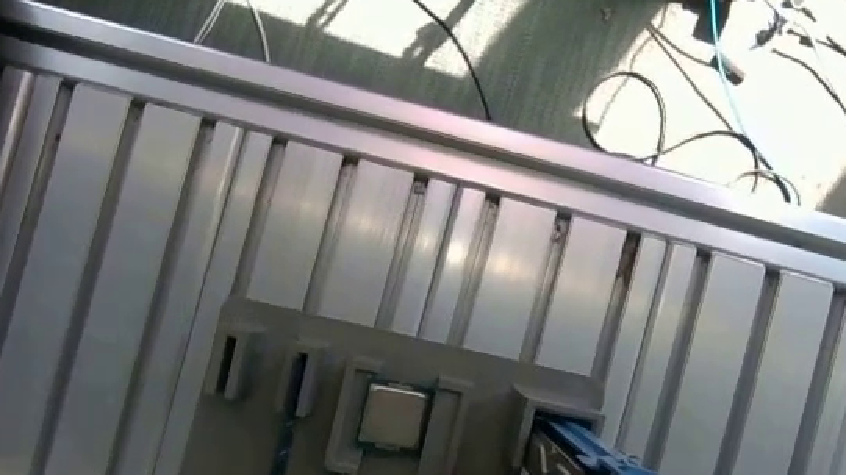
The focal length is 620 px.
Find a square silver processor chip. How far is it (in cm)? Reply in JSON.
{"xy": [393, 408], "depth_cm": 31.6}
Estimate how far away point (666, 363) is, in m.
0.338
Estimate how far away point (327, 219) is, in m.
0.339
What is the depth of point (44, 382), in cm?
33.1
